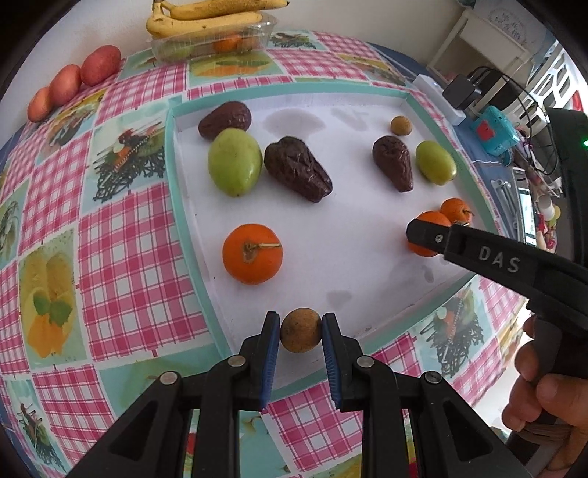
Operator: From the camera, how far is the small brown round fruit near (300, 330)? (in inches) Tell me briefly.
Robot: The small brown round fruit near (300, 330) sits about 4.3 inches away.
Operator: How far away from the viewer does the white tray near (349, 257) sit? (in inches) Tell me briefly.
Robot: Close to 6.3 inches.
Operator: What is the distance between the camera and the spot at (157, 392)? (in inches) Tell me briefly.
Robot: 2.1 inches from the camera.
